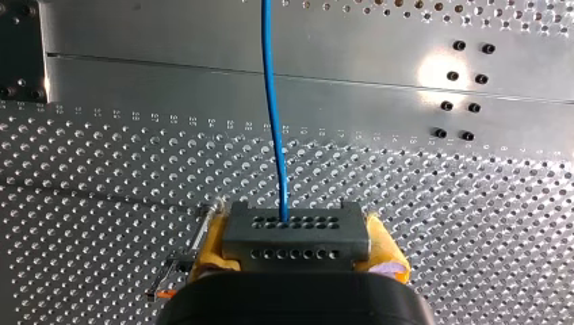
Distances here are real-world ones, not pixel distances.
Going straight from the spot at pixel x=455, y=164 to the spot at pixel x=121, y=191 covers 37.5 cm.
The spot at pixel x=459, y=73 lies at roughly 42.3 cm from the camera.
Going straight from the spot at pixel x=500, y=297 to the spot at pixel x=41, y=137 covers 56.7 cm.
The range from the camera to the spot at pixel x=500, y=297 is 50.9 cm.
